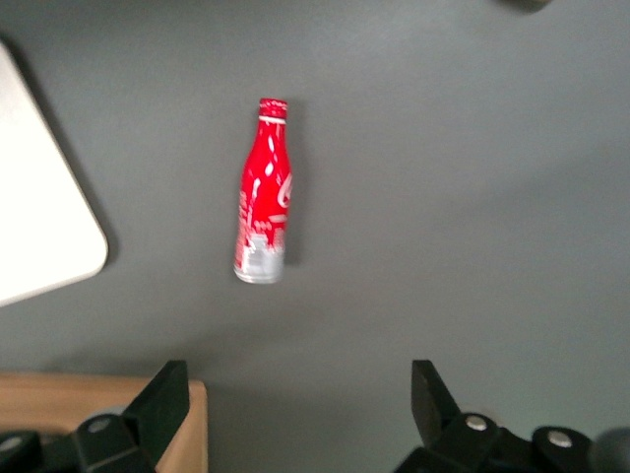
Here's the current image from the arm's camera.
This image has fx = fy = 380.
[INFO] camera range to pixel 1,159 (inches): 15.6
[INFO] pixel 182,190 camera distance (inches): 16.6
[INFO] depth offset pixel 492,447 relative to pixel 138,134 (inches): -12.4
